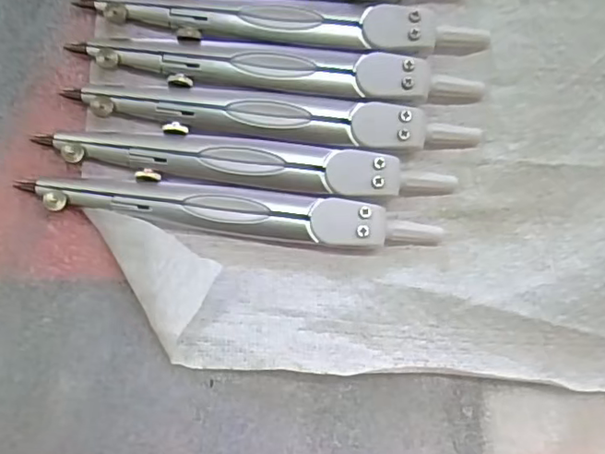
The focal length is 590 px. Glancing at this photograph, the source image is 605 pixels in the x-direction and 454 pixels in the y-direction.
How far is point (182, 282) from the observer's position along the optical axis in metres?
0.167

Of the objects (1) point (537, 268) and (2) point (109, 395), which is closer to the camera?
(2) point (109, 395)

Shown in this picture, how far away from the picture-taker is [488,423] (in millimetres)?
182

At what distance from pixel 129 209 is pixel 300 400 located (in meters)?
0.077

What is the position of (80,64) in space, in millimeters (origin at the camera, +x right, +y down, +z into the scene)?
(-71, -52, 188)

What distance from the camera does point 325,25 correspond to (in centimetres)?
19.1

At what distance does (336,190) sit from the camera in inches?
7.29

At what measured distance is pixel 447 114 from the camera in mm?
197

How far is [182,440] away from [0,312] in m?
0.069

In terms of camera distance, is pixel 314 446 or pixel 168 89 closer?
pixel 314 446

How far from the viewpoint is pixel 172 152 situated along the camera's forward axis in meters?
0.184

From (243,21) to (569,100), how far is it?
11.0 centimetres

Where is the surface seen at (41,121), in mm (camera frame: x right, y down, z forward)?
(-82, -33, 185)

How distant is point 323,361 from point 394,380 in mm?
26

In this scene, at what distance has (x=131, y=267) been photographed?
0.564 feet

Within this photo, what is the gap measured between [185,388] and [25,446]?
1.67 inches

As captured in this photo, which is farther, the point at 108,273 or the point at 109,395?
the point at 108,273

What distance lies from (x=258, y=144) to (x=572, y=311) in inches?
4.48

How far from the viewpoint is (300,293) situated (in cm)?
18.1

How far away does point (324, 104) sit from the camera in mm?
190

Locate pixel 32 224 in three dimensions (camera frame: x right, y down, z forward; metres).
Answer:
(-0.083, -0.001, 0.181)
